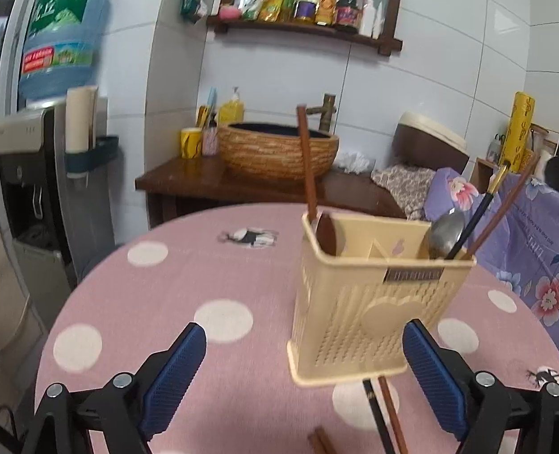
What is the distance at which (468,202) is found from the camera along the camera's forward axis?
2.108ft

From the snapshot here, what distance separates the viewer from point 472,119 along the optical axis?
94.9 cm

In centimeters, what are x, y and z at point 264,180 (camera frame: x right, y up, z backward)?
(-4.3, 13.3, -77.6)

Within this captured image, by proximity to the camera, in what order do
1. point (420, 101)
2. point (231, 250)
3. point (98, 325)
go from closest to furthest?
point (98, 325) < point (231, 250) < point (420, 101)

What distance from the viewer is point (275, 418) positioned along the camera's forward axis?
201mm

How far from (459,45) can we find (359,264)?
1271 millimetres

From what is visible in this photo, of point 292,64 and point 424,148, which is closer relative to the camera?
point 424,148

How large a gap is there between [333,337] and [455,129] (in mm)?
1198

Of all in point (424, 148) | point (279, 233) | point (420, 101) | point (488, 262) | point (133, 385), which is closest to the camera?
point (133, 385)

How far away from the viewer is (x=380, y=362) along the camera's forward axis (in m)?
0.234

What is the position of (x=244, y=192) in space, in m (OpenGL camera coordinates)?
(-0.093, 0.092, -0.714)

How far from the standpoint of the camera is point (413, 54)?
875mm

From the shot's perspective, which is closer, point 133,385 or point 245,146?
point 133,385

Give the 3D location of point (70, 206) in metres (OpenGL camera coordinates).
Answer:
(-0.620, 0.073, -0.639)

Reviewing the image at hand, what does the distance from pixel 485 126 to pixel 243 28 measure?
1147mm

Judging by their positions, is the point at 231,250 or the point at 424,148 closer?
the point at 231,250

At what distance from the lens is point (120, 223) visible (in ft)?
2.906

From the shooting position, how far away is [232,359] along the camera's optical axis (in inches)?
10.16

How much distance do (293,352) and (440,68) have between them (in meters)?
1.221

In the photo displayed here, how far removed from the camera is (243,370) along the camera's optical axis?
247 mm

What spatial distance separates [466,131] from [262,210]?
1.030 metres

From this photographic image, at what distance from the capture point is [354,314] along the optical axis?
7.45 inches

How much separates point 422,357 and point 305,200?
64.3 centimetres
